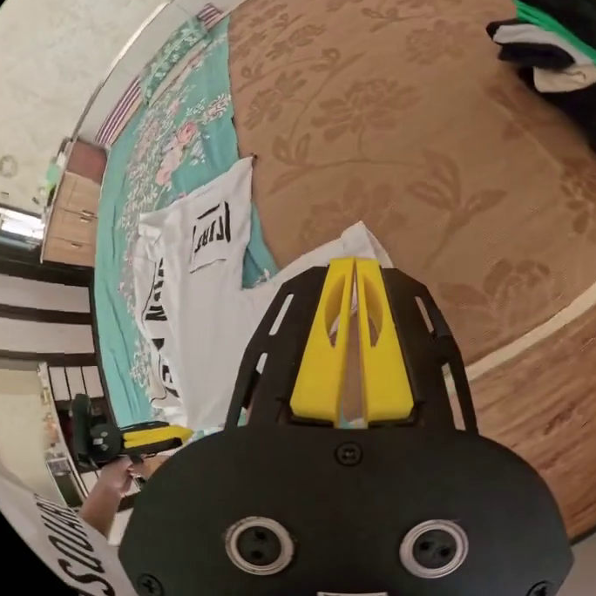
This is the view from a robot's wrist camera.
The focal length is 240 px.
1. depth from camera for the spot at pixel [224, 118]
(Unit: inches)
21
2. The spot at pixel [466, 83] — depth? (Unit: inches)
9
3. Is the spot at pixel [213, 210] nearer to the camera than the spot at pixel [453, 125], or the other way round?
spot at pixel [453, 125]
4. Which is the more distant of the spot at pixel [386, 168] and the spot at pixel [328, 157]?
spot at pixel [328, 157]
